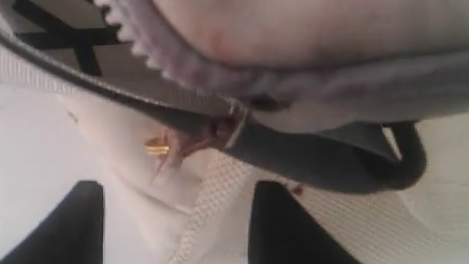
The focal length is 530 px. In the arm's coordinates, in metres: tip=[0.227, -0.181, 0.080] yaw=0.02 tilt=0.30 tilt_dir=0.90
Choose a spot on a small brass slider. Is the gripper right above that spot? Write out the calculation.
Small brass slider: at (161, 147)
Going straight down, the gripper lands at: (149, 154)
Error right in the picture ≈ 0.004 m
Error up in the picture ≈ 0.003 m
Picture right, in the arm's axes = (cos(yaw), sin(yaw)) = (cos(0.02), sin(0.02)) = (1.000, 0.020)
Picture up, in the arm's axes = (-sin(yaw), cos(yaw)) = (-0.020, 1.000)
Move = error right × picture right + error up × picture up = 0.004 × (1.000, 0.020) + 0.003 × (-0.020, 1.000) = (0.004, 0.003) m
Goal = tip + move = (0.227, -0.181) + (0.004, 0.003) = (0.231, -0.178) m
Distance to move = √(0.004² + 0.003²) = 0.005 m
Lined up (within 0.02 m)? 0.005 < 0.02, so yes
